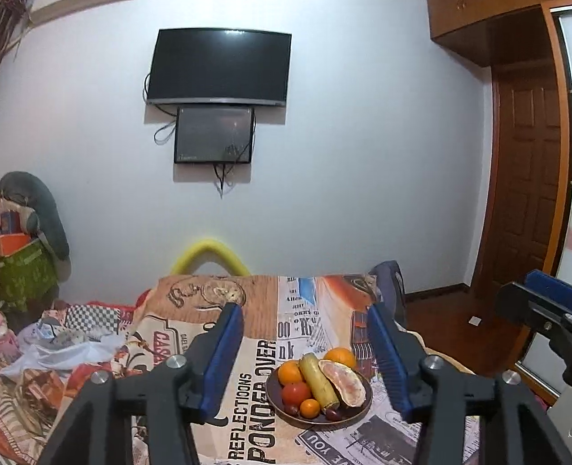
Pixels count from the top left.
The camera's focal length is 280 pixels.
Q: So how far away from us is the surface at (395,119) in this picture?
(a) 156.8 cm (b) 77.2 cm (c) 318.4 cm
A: (a)
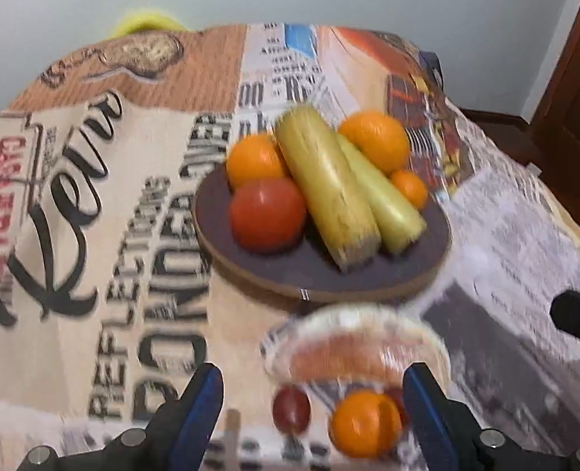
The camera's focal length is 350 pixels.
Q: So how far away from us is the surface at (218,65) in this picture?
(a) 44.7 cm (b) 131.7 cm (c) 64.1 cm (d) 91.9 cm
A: (a)
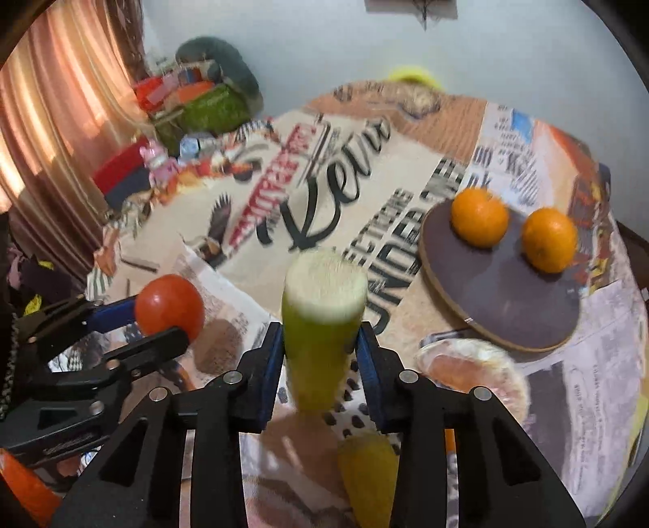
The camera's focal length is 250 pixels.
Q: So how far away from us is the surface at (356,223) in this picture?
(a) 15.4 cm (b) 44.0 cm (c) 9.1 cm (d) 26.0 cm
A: (d)
